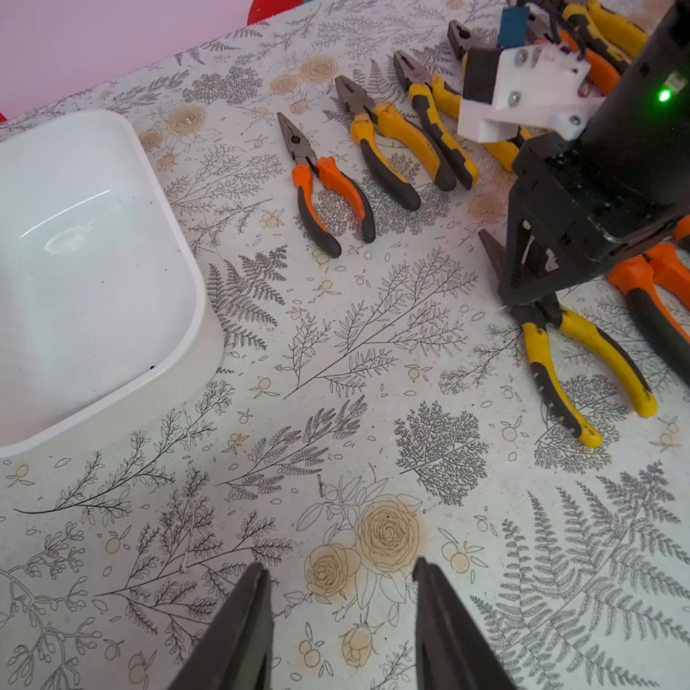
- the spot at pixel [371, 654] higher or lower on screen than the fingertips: lower
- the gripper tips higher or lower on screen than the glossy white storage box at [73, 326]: lower
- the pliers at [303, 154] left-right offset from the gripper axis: 4.2 cm left
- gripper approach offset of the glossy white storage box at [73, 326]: 21.1 cm
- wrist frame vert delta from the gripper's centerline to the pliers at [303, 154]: 8.5 cm up
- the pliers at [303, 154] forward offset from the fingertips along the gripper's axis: 30.2 cm
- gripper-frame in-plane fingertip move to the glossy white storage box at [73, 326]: 21.3 cm left, then 2.5 cm down
